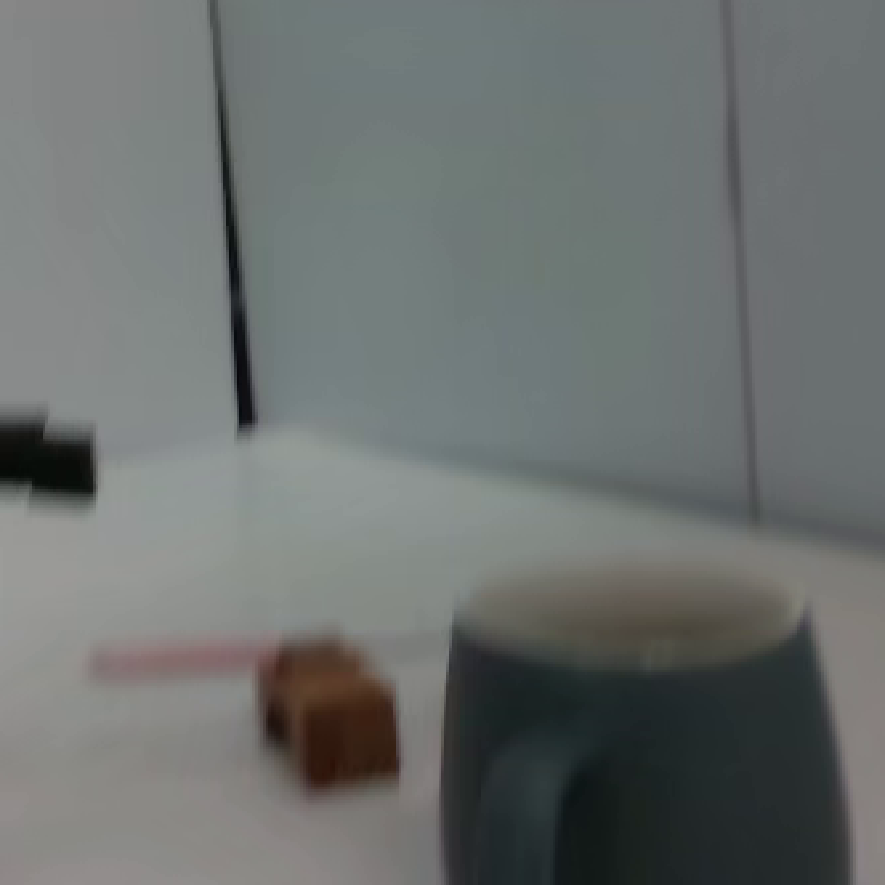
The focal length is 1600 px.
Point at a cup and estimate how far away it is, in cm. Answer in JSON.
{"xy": [639, 710], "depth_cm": 33.1}
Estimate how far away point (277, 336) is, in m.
1.04
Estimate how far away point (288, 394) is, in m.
1.04
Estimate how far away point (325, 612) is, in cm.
66.2
